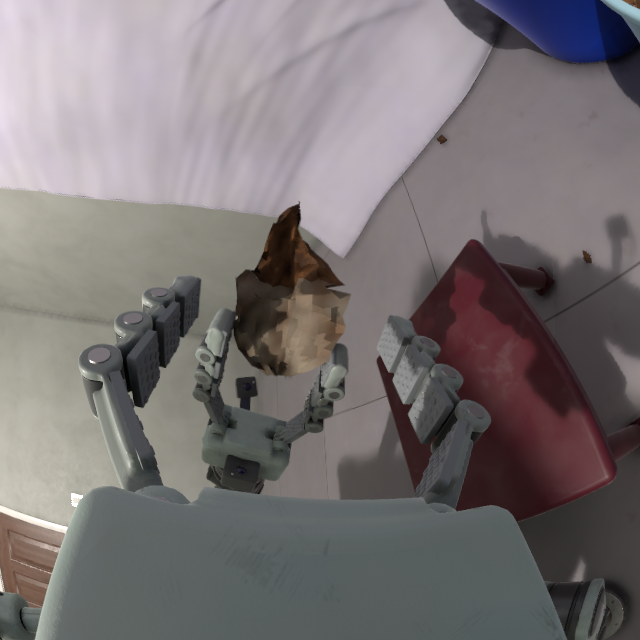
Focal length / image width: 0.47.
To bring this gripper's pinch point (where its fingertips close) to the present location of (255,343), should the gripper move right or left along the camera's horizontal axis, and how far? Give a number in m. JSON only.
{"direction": "left", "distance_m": 0.031}

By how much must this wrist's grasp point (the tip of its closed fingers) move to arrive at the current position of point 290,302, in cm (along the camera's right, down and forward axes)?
(-0.7, -1.3, 5.3)

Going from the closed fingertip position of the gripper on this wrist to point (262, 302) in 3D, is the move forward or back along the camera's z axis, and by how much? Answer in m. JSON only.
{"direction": "forward", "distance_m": 0.050}

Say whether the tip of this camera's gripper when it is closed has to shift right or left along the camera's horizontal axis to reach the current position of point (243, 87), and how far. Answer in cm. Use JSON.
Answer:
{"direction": "left", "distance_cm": 17.2}

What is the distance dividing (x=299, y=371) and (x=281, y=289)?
5.8cm

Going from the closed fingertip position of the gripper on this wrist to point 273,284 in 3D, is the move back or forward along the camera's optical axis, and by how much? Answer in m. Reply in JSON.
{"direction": "forward", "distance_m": 0.052}

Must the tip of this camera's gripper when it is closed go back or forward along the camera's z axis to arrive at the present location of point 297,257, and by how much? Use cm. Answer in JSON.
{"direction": "forward", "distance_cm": 5.9}

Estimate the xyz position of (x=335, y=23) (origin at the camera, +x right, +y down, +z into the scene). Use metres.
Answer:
(0.033, -0.638, 0.416)

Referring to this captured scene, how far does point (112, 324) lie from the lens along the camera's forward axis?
1.794 metres

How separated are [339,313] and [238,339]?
0.226ft

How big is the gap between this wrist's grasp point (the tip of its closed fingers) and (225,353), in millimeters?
80

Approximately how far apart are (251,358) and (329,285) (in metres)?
0.074

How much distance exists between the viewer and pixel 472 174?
47.6cm

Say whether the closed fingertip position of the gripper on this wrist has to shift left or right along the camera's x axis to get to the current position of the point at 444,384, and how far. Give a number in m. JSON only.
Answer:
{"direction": "right", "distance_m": 0.062}

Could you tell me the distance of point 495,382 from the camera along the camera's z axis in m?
0.225

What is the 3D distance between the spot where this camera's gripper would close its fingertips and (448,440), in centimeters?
9.2

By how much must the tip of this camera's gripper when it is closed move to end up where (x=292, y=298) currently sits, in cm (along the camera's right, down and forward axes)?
(-0.5, -1.5, 5.1)

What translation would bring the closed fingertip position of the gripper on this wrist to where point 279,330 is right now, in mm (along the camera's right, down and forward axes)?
(-15, 6, 55)

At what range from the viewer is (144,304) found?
0.361ft

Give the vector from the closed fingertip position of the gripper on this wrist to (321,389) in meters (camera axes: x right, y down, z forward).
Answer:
(0.014, 0.048, 0.058)
